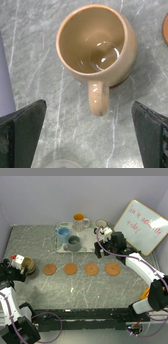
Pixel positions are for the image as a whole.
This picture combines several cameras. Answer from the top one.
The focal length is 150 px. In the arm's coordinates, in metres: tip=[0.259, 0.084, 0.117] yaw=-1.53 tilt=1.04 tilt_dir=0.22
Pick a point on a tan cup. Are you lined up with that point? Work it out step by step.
Tan cup: at (96, 42)
Where the gripper would land if lowered vertically: (95, 102)
Error right in the picture ≈ -0.018 m
Error up in the picture ≈ 0.101 m
Picture right, in the arm's axes = (cos(yaw), sin(yaw)) = (cos(-1.53), sin(-1.53)) = (0.041, -0.999)
Picture up, in the arm's axes = (-sin(yaw), cos(yaw)) = (0.999, 0.041)
Move = error right * picture right + error up * picture up = -0.018 * (0.041, -0.999) + 0.101 * (0.999, 0.041) = (0.100, 0.022) m
Goal = tip + move = (0.259, 0.084) + (0.100, 0.022) = (0.359, 0.106) m
Length of the move = sqrt(0.100^2 + 0.022^2) = 0.102 m
Lined up (within 0.02 m)? 0.102 >= 0.02, so no
